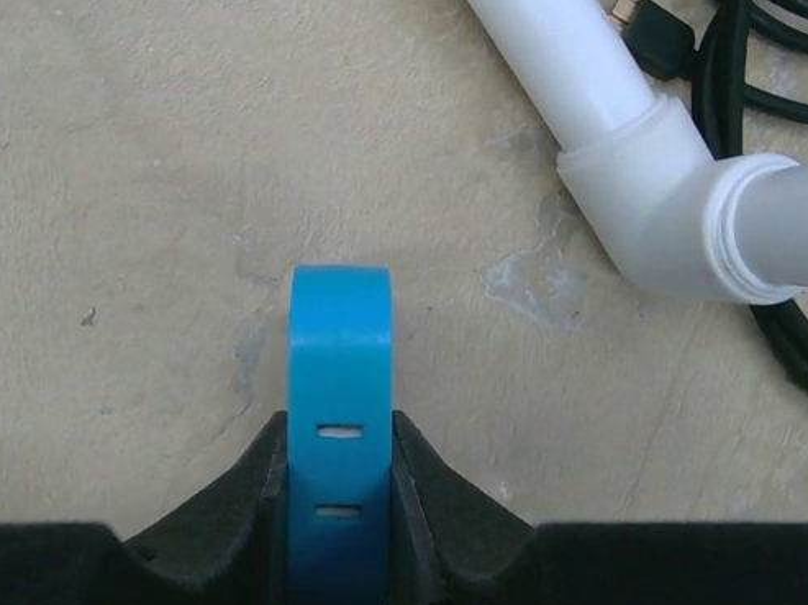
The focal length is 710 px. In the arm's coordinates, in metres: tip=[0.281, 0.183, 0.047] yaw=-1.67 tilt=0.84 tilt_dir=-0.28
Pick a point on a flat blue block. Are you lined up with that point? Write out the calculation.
Flat blue block: pixel (340, 325)
Spot straight below the gripper: (341, 420)
Error right in the image ≈ -0.007 m
Error up in the image ≈ 0.020 m
Image right, in the arm's axes = (cos(yaw), sin(yaw)) = (cos(-1.67), sin(-1.67)) = (-0.099, -0.995)
Image up, in the arm's axes = (-sin(yaw), cos(yaw)) = (0.995, -0.099)
Move = error right × image right + error up × image up = -0.007 × (-0.099, -0.995) + 0.020 × (0.995, -0.099) = (0.021, 0.005) m
Goal = tip + move = (0.281, 0.183) + (0.021, 0.005) = (0.302, 0.188) m
Length of the move = √(0.021² + 0.005²) = 0.022 m
Lined up (within 0.02 m)? 0.022 ≥ 0.02, so no
